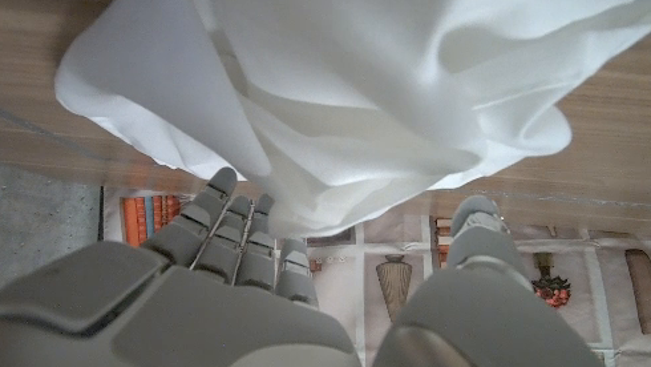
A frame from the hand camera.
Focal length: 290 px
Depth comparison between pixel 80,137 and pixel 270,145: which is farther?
pixel 80,137
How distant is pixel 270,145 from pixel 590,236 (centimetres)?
84.6
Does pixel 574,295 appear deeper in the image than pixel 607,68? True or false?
True.
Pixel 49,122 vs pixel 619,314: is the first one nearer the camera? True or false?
True.
